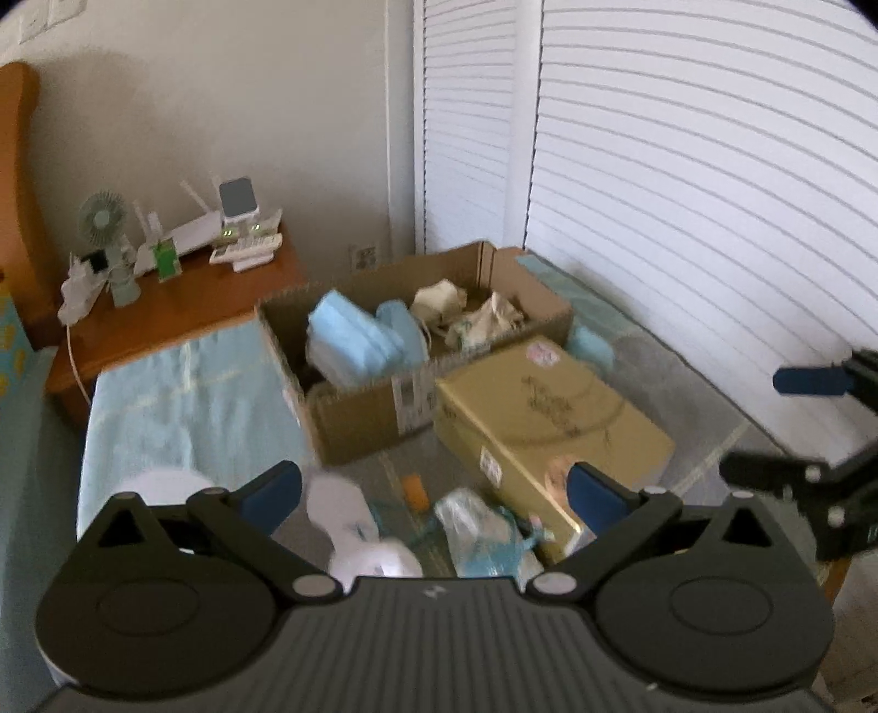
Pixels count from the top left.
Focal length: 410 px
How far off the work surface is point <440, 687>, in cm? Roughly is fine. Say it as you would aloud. Nineteen centimetres.
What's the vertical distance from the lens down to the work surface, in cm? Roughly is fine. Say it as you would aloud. Twenty-four centimetres.
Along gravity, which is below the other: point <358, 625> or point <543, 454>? Point <543, 454>.
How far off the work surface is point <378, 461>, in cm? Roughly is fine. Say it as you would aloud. Zero centimetres.
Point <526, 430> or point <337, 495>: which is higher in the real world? Point <526, 430>.
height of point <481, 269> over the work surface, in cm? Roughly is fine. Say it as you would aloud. Three centimetres.
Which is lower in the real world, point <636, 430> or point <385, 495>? Point <385, 495>.
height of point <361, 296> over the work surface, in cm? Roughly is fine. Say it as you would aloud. Four centimetres.
